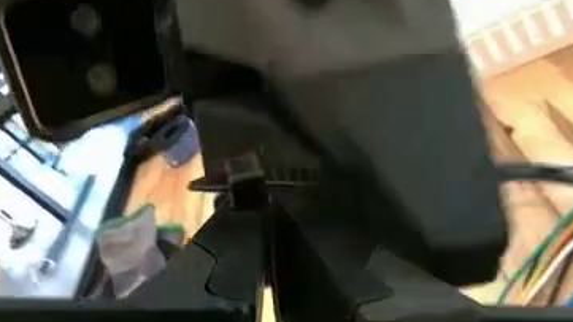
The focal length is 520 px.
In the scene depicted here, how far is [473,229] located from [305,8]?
2.17 inches

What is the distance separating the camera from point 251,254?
7.3cm

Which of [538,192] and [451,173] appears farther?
[538,192]

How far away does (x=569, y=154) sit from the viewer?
343 millimetres

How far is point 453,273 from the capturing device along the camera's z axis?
8.5cm

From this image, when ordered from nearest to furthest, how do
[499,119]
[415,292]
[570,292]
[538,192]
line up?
[415,292] → [570,292] → [538,192] → [499,119]

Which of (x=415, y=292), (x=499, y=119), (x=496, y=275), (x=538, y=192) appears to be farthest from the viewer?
(x=499, y=119)

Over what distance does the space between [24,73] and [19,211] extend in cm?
409.9

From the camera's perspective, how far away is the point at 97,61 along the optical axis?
0.136 m

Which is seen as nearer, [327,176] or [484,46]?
[327,176]

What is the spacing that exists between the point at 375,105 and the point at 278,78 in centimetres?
2.1

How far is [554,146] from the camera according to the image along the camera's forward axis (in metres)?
0.353

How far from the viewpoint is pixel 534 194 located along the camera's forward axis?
34.0 cm

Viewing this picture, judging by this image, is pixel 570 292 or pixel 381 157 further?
pixel 570 292

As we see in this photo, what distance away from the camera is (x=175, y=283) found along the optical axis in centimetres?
6.4

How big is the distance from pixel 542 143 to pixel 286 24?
0.303 meters

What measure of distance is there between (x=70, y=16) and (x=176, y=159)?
1.865 ft

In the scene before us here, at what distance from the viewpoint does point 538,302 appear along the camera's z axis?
0.975ft

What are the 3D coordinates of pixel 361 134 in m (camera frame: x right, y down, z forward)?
(0.013, -0.005, 0.097)

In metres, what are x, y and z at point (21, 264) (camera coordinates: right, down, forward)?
(-1.906, 0.746, 3.544)

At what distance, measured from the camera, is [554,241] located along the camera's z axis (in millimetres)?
312

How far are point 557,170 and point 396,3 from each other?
0.273 metres

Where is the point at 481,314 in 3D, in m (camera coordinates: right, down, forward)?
(0.013, 0.010, 0.038)
